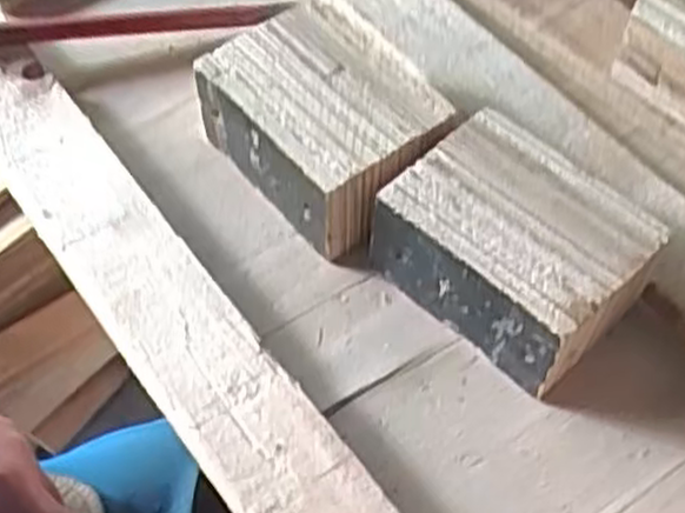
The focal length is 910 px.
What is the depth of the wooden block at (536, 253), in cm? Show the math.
Endpoints: (407, 168), (609, 330)
Physical size ≈ 13.4 cm
Size in pixels = √((609 − 407)² + (330 − 168)²) = 259 px
Depth = focal length × physical size / size in pixels = 910 × 13.4 / 259 = 47.1 cm
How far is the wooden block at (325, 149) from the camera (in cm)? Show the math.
Endpoints: (194, 63), (369, 238)
Physical size ≈ 13.8 cm
Size in pixels = √((369 − 194)² + (238 − 63)²) = 247 px
Depth = focal length × physical size / size in pixels = 910 × 13.8 / 247 = 50.8 cm
